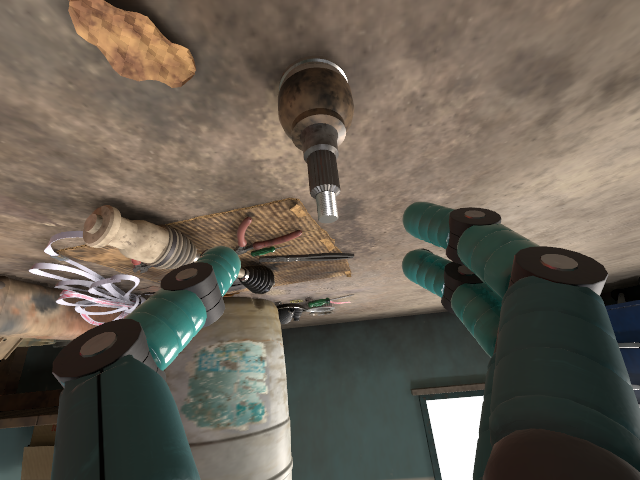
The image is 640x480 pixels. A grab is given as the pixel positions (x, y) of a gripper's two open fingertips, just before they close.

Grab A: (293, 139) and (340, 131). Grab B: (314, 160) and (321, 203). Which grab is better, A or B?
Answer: B

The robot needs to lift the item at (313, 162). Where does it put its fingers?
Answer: [[298, 185], [349, 178]]

